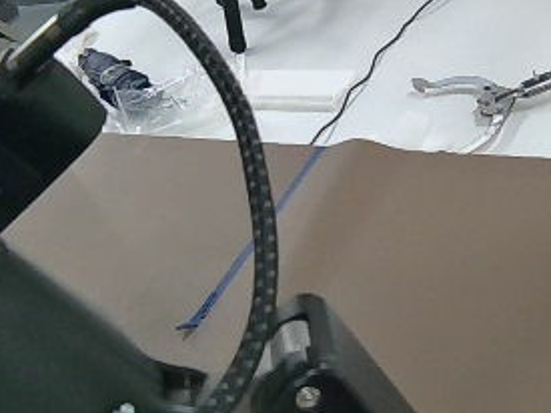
For this image, is the spot at pixel <293, 353> less than 30 cm away from the camera? yes
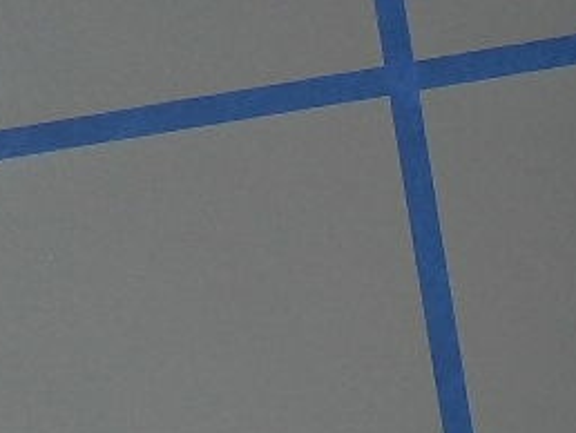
For this image, is the spot at pixel <550, 201> less than 60 cm away from the camera? yes
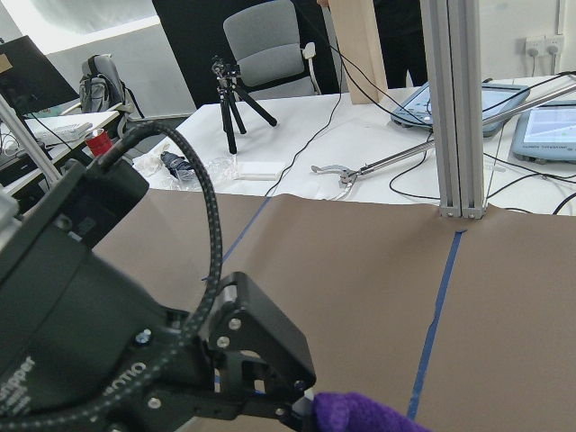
For this image, is the spot at pixel <43, 390> less than 18 cm away from the camera? yes
